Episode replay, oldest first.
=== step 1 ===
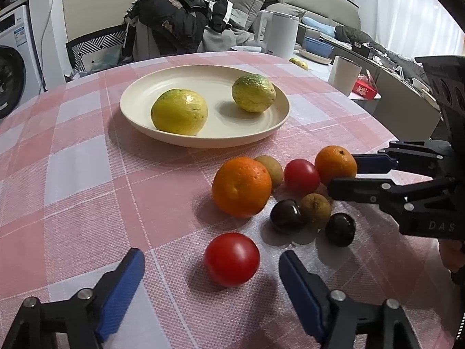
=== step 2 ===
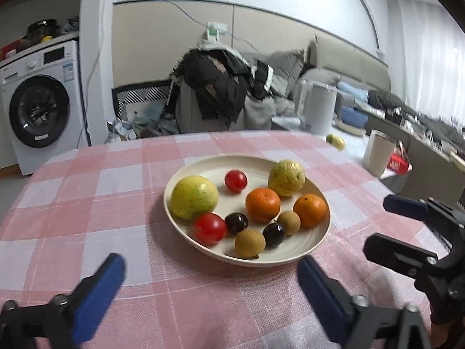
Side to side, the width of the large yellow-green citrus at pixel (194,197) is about 4.7 centimetres.
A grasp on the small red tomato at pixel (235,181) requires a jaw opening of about 3.0 centimetres.
